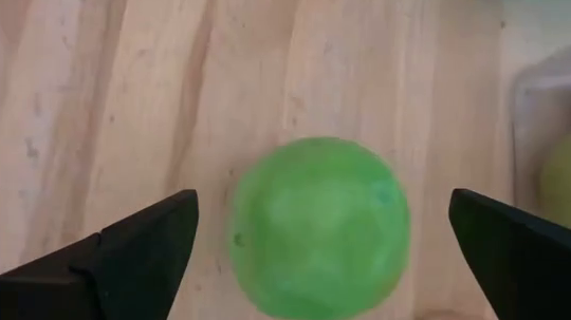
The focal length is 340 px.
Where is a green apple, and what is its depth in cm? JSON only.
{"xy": [320, 229], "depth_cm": 11.7}
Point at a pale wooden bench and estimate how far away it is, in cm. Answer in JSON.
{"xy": [78, 71], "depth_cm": 17.5}
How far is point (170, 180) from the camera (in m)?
0.178
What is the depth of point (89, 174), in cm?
17.1
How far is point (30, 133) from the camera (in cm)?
16.8
